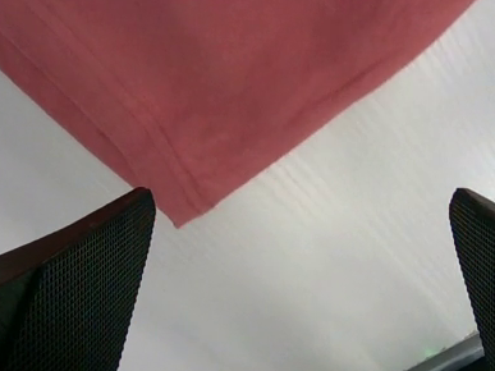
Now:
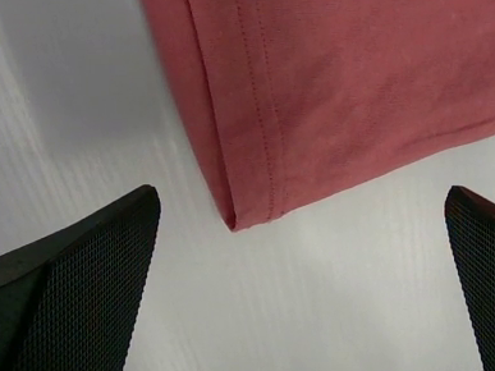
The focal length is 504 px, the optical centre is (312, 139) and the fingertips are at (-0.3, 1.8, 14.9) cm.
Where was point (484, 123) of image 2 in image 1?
[362, 75]
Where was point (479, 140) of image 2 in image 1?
[366, 94]
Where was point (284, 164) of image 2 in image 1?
[186, 168]
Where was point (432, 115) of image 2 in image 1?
[305, 86]
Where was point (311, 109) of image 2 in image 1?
[189, 118]
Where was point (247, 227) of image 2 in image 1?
[186, 222]
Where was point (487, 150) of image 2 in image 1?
[384, 100]
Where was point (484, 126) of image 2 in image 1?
[363, 78]
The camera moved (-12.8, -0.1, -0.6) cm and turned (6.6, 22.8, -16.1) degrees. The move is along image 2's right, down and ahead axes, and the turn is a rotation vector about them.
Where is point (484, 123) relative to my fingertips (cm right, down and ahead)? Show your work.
In image 1: (362, 75)
Lens distortion: small
Corrected for the turn = (362, 75) rotated by (-6.6, -22.8, 16.1) degrees = (168, 120)
Parallax in x = 168 - 484 = -316 px
Pixels from centre = 168 - 312 = -144 px
Depth = (focal length * move right - pixels from centre * move ahead) / parallax = (504 * (-12.8) - (-144) * (-0.6)) / (-316) = (-6451.2 - 86.4) / (-316) = -6537.6 / (-316) = 20.7 cm
Right of the camera = (x - centre x) * depth / focal length = (484 - 312) * 20.7 / 504 = 7.1 cm
Down from the camera = (y - centre y) * depth / focal length = (123 - 139) * 20.7 / 504 = -0.7 cm
From the fingertips = (right, down, depth) - fingertips = (7.1, -0.7, 20.7) - (-0.3, 1.8, 14.9) = (7.4, -2.5, 5.8) cm
Is that point where the fingertips would close? no
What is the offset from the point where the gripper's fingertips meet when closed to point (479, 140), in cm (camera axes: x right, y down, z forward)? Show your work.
In image 1: (366, 94)
Lens distortion: small
Corrected for the turn = (366, 94) rotated by (-6.6, -22.8, 16.1) degrees = (166, 140)
Parallax in x = 166 - 479 = -313 px
Pixels from centre = 166 - 312 = -146 px
Depth = (focal length * move right - pixels from centre * move ahead) / parallax = (504 * (-12.8) - (-146) * (-0.6)) / (-313) = (-6451.2 - 87.6) / (-313) = -6538.8 / (-313) = 20.9 cm
Right of the camera = (x - centre x) * depth / focal length = (479 - 312) * 20.9 / 504 = 6.9 cm
Down from the camera = (y - centre y) * depth / focal length = (140 - 139) * 20.9 / 504 = 0.0 cm
From the fingertips = (right, down, depth) - fingertips = (6.9, 0.0, 20.9) - (-0.3, 1.8, 14.9) = (7.2, -1.8, 6.0) cm
Is that point where the fingertips would close? no
